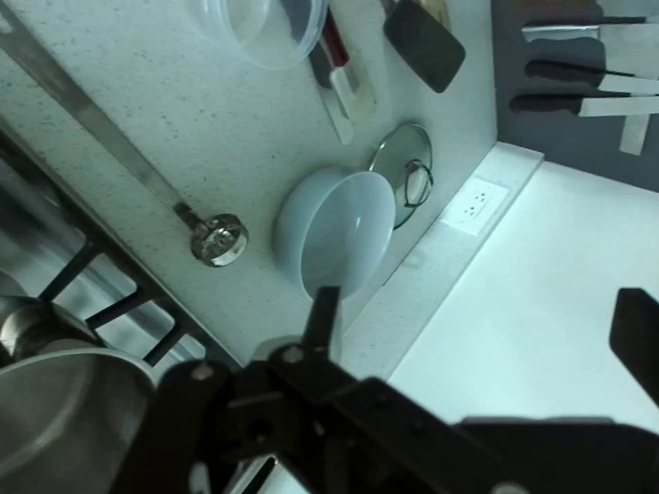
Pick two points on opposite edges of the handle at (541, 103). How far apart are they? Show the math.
Physical size ≈ 12.6 cm
Endpoints: (510, 102), (581, 105)
Size in pixels = √((581 − 510)² + (105 − 102)²) = 71 px
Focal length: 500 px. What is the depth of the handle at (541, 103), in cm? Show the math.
Distance = focal length × physical size ÷ size in pixels = 500 × 12.6 ÷ 71 = 88.7 cm
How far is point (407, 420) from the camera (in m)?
0.09
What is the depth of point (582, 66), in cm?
78.1
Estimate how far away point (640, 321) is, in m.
0.14
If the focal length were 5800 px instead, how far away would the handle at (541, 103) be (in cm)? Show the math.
Distance = focal length × physical size ÷ size in pixels = 5800 × 12.6 ÷ 71 = 1029.3 cm
